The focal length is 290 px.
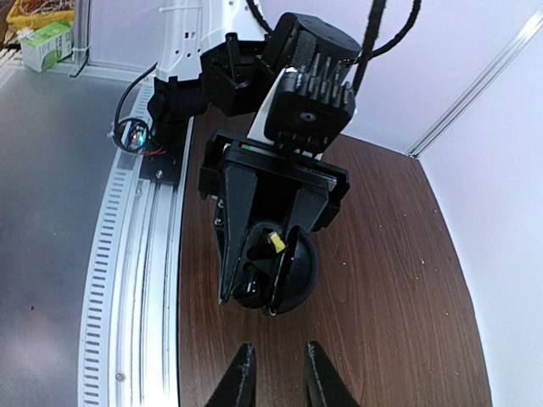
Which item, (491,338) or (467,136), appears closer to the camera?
(491,338)

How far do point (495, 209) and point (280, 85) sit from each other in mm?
769

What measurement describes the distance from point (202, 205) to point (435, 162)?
2.451 feet

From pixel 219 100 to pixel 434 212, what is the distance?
0.704 m

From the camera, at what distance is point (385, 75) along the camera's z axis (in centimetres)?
65.7

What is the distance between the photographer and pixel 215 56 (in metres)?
0.257

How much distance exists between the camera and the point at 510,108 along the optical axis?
1.914 ft

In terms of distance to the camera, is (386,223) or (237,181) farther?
(386,223)

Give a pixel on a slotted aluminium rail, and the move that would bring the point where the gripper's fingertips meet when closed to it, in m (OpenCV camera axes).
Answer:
(128,281), offset (-0.200, 0.052, 0.252)

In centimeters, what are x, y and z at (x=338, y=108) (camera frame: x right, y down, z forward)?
(2.6, -3.9, 11.4)

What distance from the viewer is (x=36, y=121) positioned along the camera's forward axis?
15.45 inches

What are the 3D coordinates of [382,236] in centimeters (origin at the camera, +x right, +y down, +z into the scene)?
(22.9, 7.4, 58.9)

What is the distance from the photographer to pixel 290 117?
0.130m

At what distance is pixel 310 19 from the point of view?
0.654 ft

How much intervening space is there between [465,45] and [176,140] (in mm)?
749

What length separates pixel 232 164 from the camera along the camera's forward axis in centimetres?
17.2

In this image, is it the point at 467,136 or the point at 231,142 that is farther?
the point at 467,136

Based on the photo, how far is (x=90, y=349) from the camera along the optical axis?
0.897 ft
